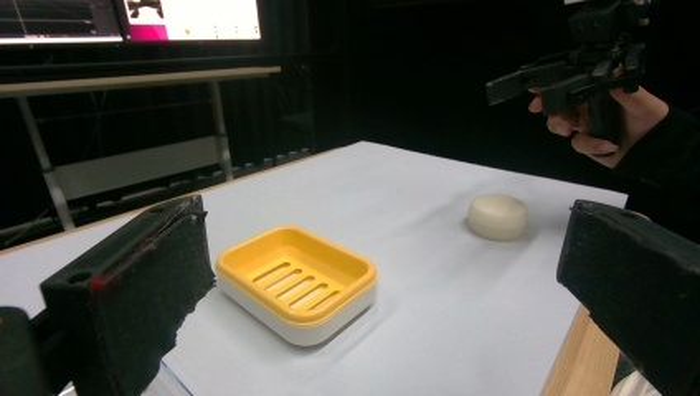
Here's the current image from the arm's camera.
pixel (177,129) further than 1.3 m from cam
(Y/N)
Y

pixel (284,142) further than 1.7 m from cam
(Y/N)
Y

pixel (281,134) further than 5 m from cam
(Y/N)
N

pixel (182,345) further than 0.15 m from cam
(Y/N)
Y

